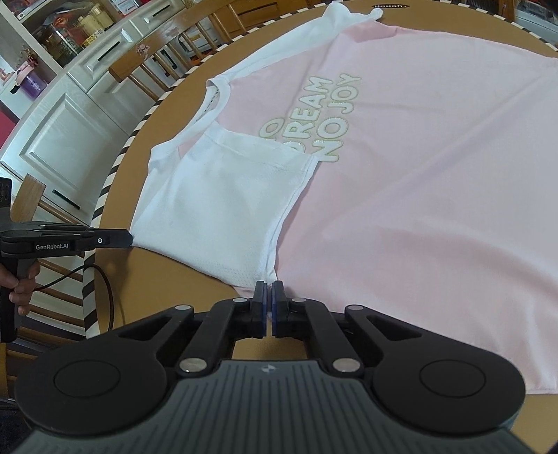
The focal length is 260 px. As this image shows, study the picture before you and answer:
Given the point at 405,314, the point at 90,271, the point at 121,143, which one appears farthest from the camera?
the point at 121,143

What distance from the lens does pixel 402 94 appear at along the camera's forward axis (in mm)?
209

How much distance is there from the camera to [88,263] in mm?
291

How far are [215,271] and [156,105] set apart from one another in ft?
1.421

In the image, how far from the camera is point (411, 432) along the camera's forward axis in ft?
0.109

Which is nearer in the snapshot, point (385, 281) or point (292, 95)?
point (385, 281)

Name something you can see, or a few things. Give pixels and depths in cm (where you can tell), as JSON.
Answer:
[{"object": "folded sleeve", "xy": [223, 195], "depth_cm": 23.3}, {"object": "T-shirt", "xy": [418, 157], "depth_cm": 17.3}, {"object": "cable", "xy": [108, 289]}]

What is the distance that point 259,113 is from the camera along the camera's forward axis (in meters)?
0.274

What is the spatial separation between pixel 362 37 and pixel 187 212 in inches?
13.26

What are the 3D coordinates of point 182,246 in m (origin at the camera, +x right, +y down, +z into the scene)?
(-0.080, 0.012, 0.222)

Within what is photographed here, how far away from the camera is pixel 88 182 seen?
816 millimetres

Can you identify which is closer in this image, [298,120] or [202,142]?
[298,120]

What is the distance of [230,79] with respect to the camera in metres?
0.348

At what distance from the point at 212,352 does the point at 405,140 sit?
205 millimetres

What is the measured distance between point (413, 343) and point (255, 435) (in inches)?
1.96

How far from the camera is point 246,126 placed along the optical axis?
271 mm

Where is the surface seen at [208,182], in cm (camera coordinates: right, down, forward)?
(-6.3, -4.9, 24.9)

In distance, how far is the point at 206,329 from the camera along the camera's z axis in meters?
0.075
